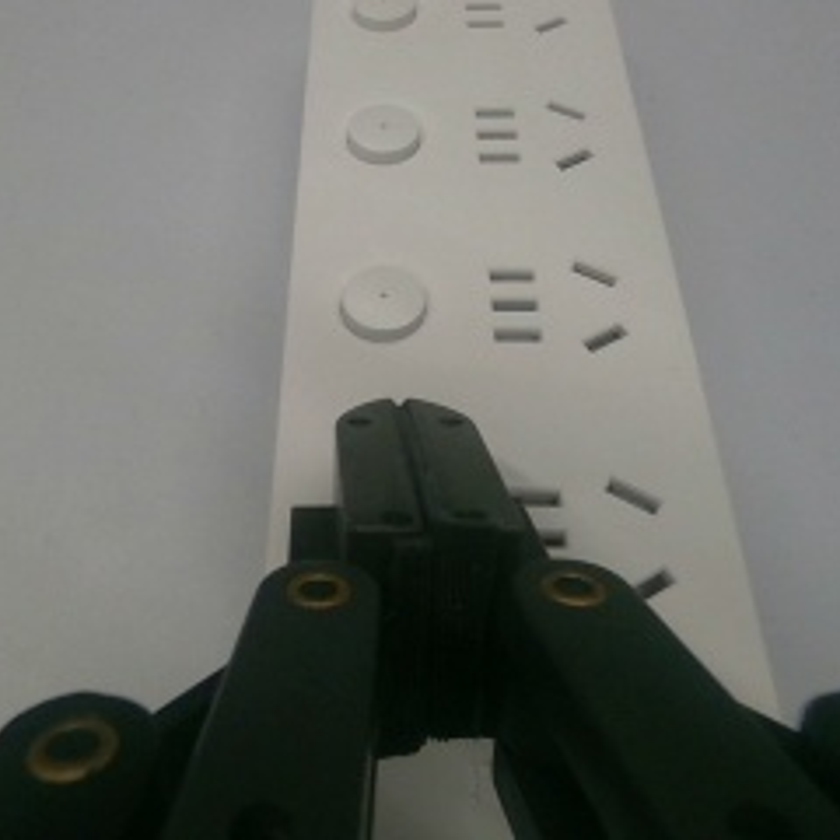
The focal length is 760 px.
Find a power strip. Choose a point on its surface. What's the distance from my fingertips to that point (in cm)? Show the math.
Where the fingertips would meet: pixel (374, 464), depth ≈ 11.2 cm
Power strip: pixel (481, 211), depth ≈ 14.3 cm
Forward = object depth - fingertip depth = 14.3 - 11.2 = 3.1 cm
Right of the fingertips ≈ 2.3 cm
Down from the fingertips ≈ -4.6 cm
Distance = sqrt(forward^2 + right^2 + down^2) = sqrt(3.1^2 + 2.3^2 + (-4.6)^2) = 6.0 cm
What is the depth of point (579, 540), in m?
0.109
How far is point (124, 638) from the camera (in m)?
0.135
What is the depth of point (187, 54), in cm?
22.1
